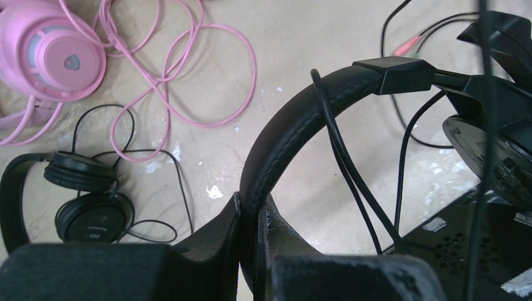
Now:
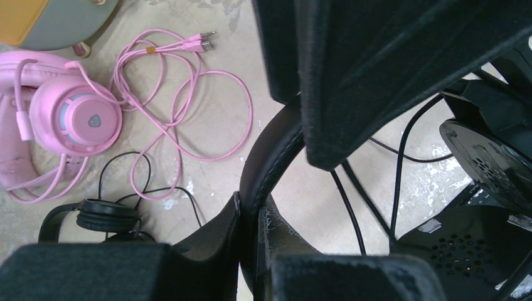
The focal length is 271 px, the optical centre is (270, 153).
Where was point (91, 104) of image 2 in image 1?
[69, 41]
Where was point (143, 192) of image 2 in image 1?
[123, 150]
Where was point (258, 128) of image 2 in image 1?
[259, 98]
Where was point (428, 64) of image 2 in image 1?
moved
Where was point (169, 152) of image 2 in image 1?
[156, 110]
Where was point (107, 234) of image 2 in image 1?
[79, 193]
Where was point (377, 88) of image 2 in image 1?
moved
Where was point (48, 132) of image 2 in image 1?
[13, 68]
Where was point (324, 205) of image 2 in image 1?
[319, 190]
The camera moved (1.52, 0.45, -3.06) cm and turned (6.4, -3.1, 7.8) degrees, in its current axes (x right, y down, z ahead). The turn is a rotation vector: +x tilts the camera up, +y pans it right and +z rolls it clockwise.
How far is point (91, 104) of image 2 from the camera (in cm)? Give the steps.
Match in image 1: (69, 41)
Lens distortion: small
Corrected for the turn = (69, 41) rotated by (-6.4, 3.1, -7.8) degrees = (87, 103)
Shift in x = 87 − 91 = -4 px, too small to triangulate
Depth ≈ 33.7 cm
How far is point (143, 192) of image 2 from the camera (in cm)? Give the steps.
Match in image 1: (123, 150)
Lens distortion: small
Corrected for the turn = (123, 150) rotated by (-6.4, 3.1, -7.8) degrees = (143, 199)
Shift in y = 199 − 192 = 7 px, too small to triangulate
Depth ≈ 38.4 cm
